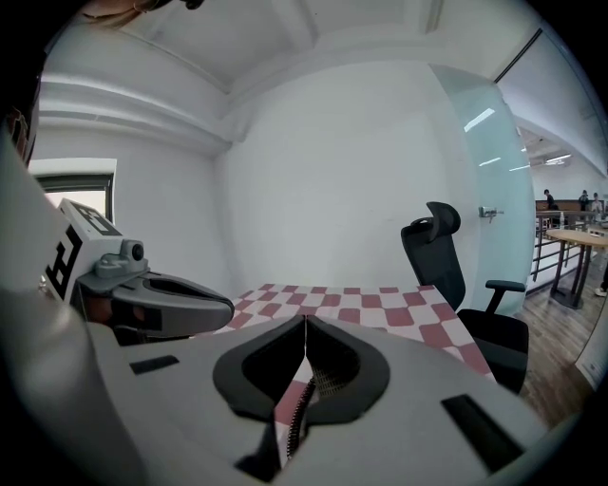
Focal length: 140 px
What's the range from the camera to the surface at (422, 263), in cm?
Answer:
Estimated at 48.7 cm.
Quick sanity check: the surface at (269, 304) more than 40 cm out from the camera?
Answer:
yep
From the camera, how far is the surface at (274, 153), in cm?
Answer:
It's roughly 112.9 cm from the lens.
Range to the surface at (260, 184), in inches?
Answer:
Looks like 48.3 in.
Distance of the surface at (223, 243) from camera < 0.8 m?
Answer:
nope
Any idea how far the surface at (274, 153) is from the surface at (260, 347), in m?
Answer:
Roughly 1.390 m in a straight line.
